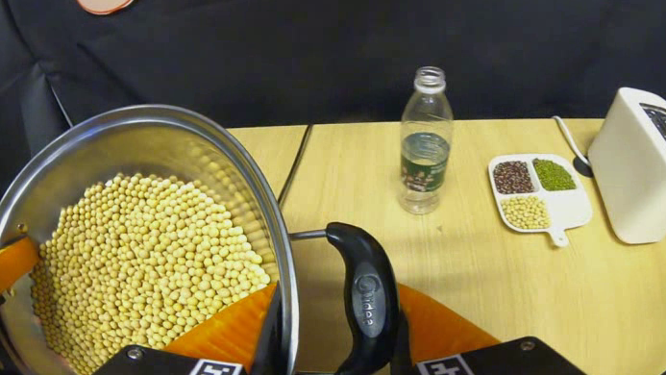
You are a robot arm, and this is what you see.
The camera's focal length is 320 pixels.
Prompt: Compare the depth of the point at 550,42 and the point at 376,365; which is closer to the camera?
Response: point at 376,365

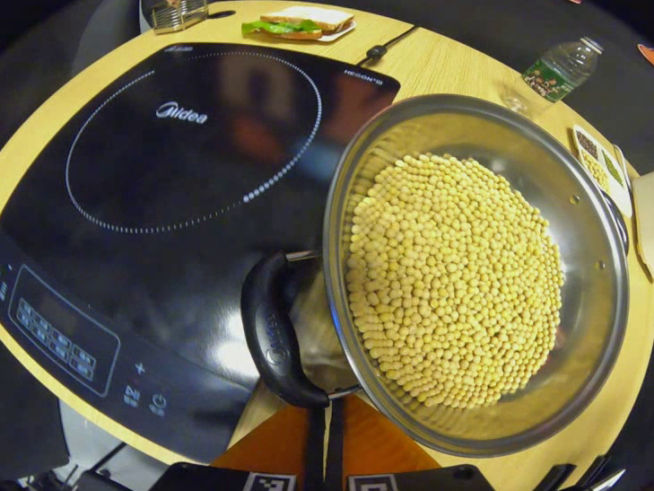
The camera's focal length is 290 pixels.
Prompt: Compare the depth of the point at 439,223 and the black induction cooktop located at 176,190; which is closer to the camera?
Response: black induction cooktop located at 176,190

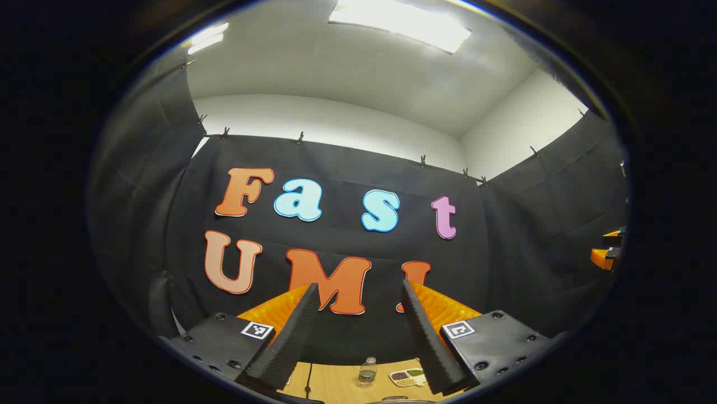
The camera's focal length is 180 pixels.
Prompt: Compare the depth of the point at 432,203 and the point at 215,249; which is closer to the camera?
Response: point at 215,249

